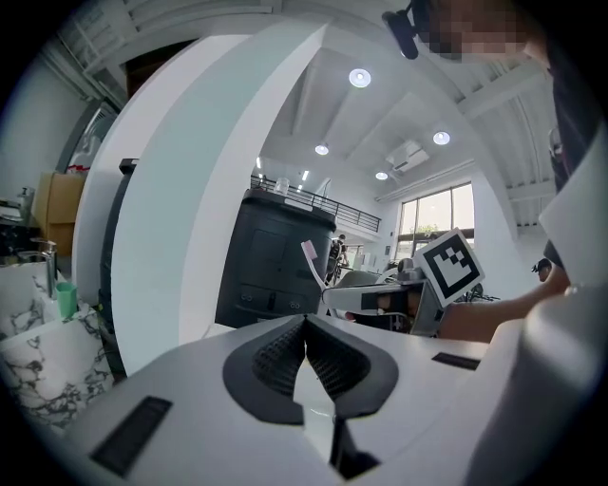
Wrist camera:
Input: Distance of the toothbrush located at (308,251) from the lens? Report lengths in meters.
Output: 0.225 meters
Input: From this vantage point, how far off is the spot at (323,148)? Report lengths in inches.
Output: 181.5 inches
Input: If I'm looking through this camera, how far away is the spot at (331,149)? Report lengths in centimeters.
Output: 508.8 centimeters
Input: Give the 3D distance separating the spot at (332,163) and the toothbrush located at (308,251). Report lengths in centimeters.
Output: 633.1 centimeters
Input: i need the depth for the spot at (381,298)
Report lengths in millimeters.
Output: 143 millimeters
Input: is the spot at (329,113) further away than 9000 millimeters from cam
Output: no
